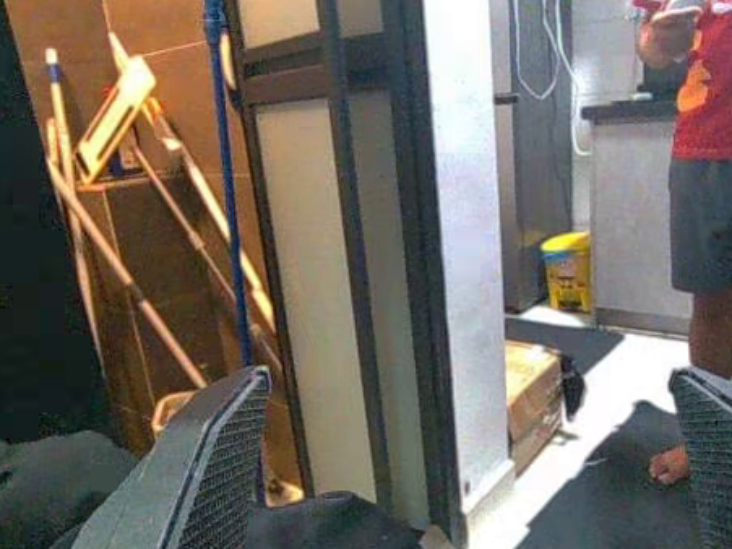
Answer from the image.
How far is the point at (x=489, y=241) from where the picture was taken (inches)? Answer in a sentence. The camera is separated from the point at (x=489, y=241) by 49.1 inches.
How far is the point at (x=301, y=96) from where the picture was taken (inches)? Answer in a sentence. The camera is separated from the point at (x=301, y=96) by 42.5 inches.
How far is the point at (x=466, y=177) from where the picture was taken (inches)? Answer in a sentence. The camera is separated from the point at (x=466, y=177) by 46.5 inches.
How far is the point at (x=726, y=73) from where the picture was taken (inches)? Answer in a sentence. The camera is separated from the point at (x=726, y=73) by 47.8 inches.
